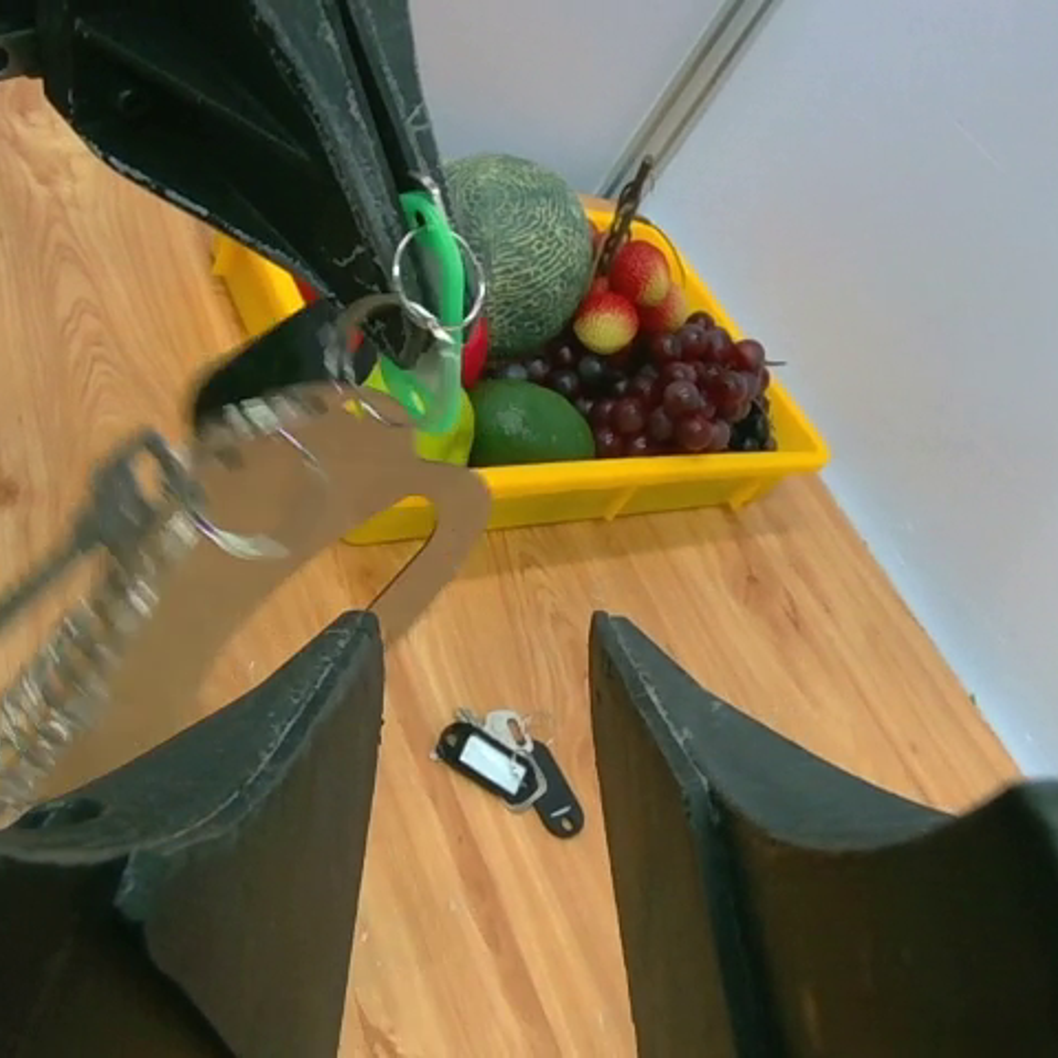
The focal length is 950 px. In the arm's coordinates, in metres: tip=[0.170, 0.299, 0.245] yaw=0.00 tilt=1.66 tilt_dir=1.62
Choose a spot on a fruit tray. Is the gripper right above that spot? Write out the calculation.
Fruit tray: pixel (591, 490)
Going straight down, the gripper lands at: (123, 1047)
Error right in the image ≈ 0.163 m
Error up in the image ≈ 0.295 m
Image right, in the arm's axes = (cos(yaw), sin(yaw)) = (cos(0.00), sin(0.00)) = (1.000, 0.000)
Image up, in the arm's axes = (-sin(yaw), cos(yaw)) = (0.000, 1.000)
Move = error right × image right + error up × image up = 0.163 × (1.000, 0.000) + 0.295 × (0.000, 1.000) = (0.163, 0.295) m
Goal = tip + move = (0.170, 0.299) + (0.163, 0.295) = (0.333, 0.594) m
Distance to move = √(0.163² + 0.295²) = 0.337 m
Lined up (within 0.02 m)? 0.337 ≥ 0.02, so no
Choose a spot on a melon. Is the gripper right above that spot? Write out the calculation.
Melon: pixel (514, 208)
Going straight down, the gripper lands at: (123, 1047)
Error right in the image ≈ 0.071 m
Error up in the image ≈ 0.403 m
Image right, in the arm's axes = (cos(yaw), sin(yaw)) = (cos(0.00), sin(0.00)) = (1.000, 0.000)
Image up, in the arm's axes = (-sin(yaw), cos(yaw)) = (0.000, 1.000)
Move = error right × image right + error up × image up = 0.071 × (1.000, 0.000) + 0.403 × (0.000, 1.000) = (0.071, 0.403) m
Goal = tip + move = (0.170, 0.299) + (0.071, 0.403) = (0.241, 0.702) m
Distance to move = √(0.071² + 0.403²) = 0.409 m
Lined up (within 0.02 m)? 0.409 ≥ 0.02, so no
